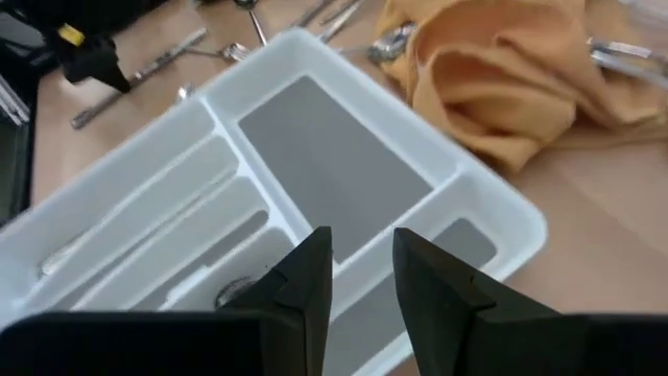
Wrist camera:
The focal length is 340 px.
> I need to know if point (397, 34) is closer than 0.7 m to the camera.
Yes
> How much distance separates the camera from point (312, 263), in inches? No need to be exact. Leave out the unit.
3
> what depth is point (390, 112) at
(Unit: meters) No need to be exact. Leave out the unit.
0.27
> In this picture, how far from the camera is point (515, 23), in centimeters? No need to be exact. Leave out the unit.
25
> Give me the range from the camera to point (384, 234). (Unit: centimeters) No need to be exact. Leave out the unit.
22
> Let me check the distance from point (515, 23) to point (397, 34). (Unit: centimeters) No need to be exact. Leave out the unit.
13
